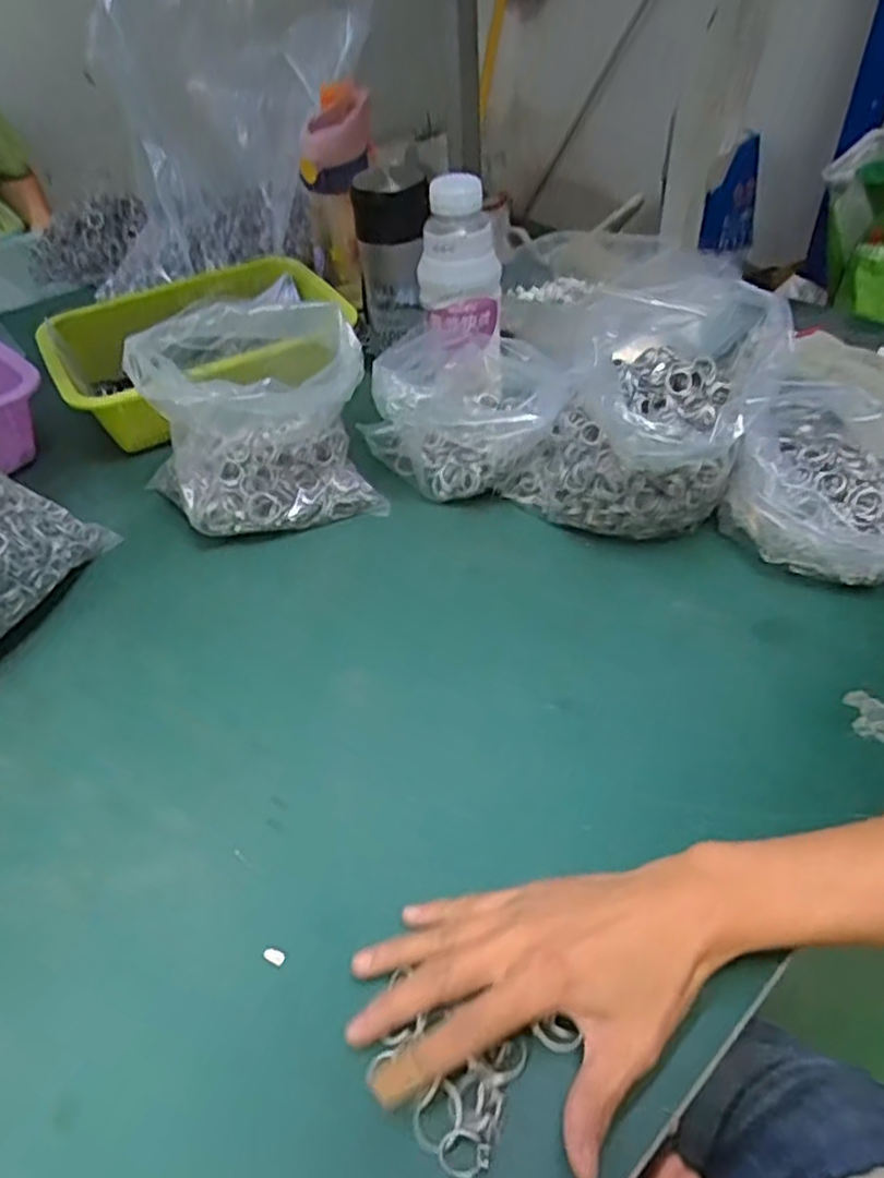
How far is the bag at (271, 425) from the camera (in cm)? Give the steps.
Edge pixels: (122, 370), (363, 370)
Physical size ≈ 18.1 cm
Apparent size = 363 - 122 = 241 px
Focal length ≈ 770 px
Depth = focal length * physical size / apparent size = 770 * 18.1 / 241 = 57.8 cm
